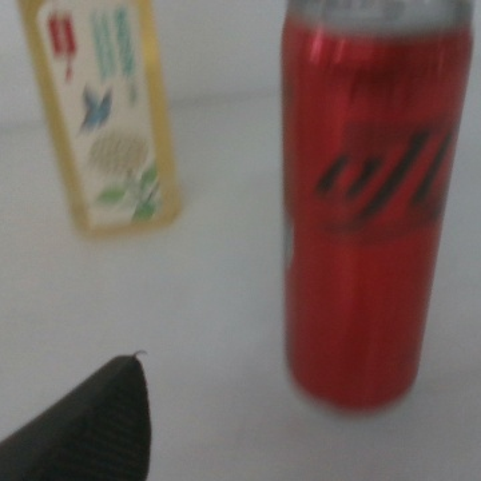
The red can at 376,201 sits 7.5 centimeters from the gripper's fingertips.
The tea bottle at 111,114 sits 22.7 centimeters from the gripper's fingertips.
